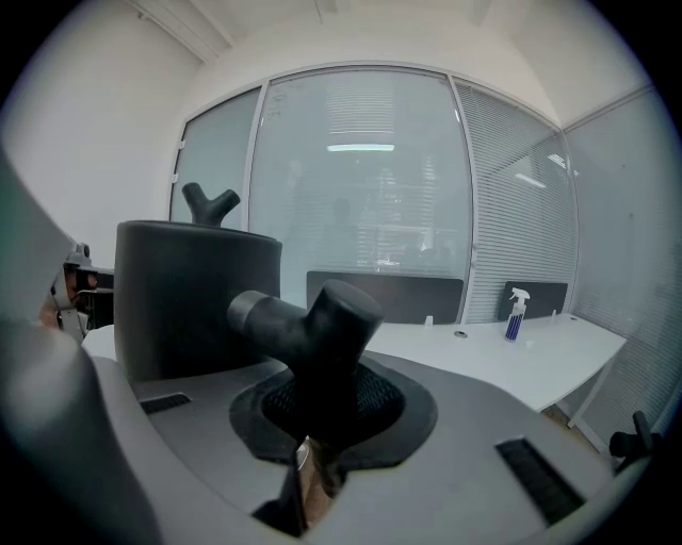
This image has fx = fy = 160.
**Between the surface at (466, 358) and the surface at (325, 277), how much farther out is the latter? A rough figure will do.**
32 cm

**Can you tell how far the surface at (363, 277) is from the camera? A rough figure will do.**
77 cm

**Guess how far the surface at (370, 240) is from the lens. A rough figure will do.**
77 cm

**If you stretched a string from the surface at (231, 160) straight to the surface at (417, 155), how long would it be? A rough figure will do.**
113 cm

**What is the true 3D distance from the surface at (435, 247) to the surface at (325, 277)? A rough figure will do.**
57 cm

